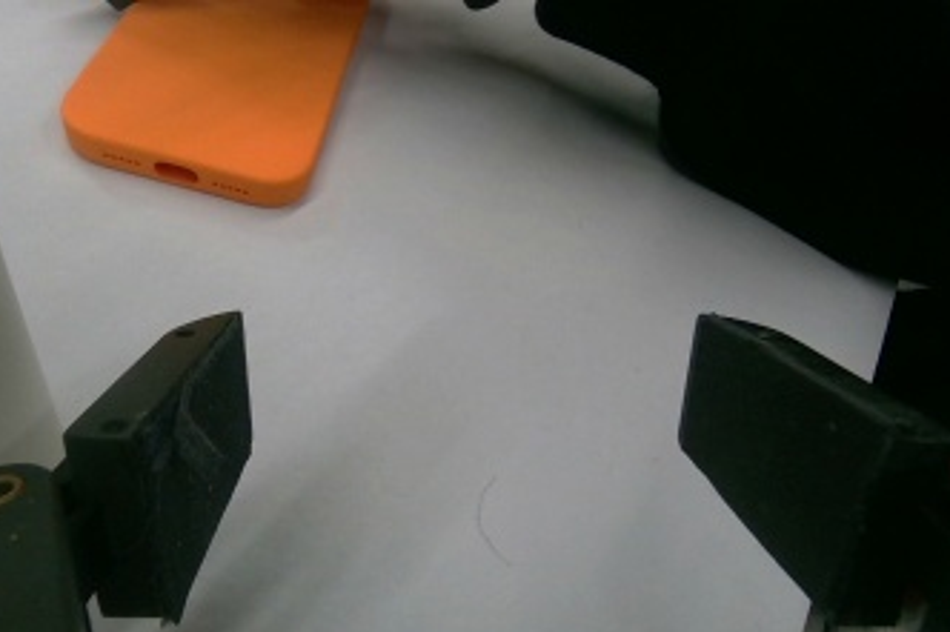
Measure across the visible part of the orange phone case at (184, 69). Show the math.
Physical size ≈ 7.3 cm
Edges: (101, 48), (331, 108)
Size in pixels = √((331 - 101)² + (108 - 48)²) = 238 px
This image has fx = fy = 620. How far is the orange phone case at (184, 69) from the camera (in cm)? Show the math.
Distance = focal length × physical size / size in pixels = 620 × 7.3 / 238 = 19.0 cm
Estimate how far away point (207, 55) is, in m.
0.202
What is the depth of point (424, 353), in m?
0.173
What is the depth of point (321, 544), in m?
0.139
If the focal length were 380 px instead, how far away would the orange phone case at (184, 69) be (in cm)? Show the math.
Distance = focal length × physical size / size in pixels = 380 × 7.3 / 238 = 11.7 cm
